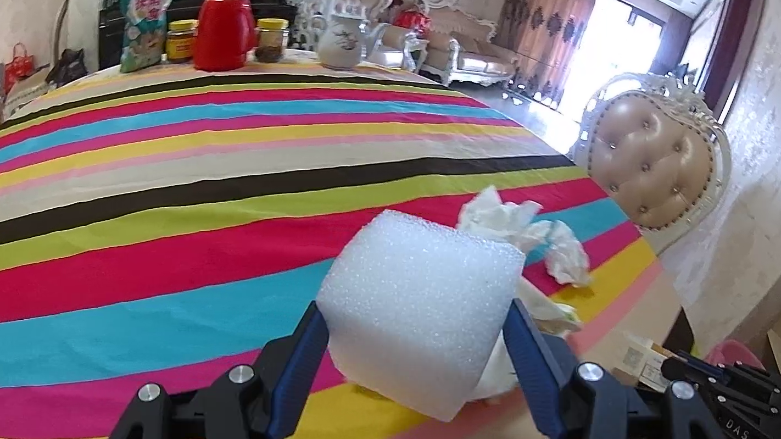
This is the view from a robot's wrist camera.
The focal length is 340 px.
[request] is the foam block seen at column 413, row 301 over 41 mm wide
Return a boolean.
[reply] True
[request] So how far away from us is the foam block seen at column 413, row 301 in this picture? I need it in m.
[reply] About 0.109 m.
